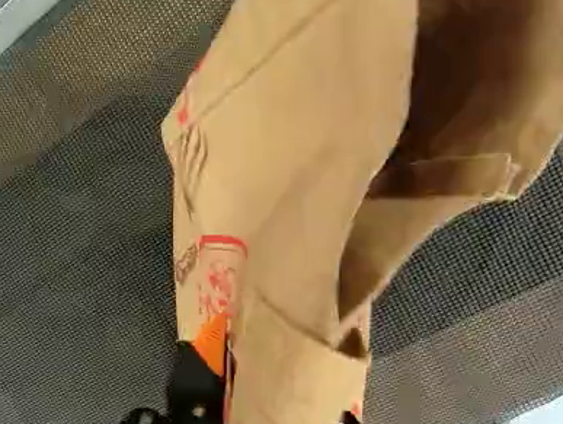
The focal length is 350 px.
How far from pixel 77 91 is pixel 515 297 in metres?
0.52

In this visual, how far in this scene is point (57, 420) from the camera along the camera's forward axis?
39.2 centimetres

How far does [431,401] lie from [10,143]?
0.57 metres

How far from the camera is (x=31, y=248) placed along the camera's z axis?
15.56 inches

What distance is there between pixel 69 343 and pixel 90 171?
219 mm

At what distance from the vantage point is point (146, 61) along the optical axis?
0.39m

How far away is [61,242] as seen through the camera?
394 mm

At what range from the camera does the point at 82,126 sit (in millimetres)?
395

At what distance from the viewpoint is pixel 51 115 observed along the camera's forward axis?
0.40 meters

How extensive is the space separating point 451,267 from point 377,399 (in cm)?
16.5

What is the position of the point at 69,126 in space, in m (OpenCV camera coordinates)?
(-0.247, -0.100, 0.396)

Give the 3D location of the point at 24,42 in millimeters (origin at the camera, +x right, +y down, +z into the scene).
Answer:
(-299, -196, 401)

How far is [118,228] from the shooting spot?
1.287 feet

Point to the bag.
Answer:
[303,171]

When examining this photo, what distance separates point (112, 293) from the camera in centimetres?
39.2
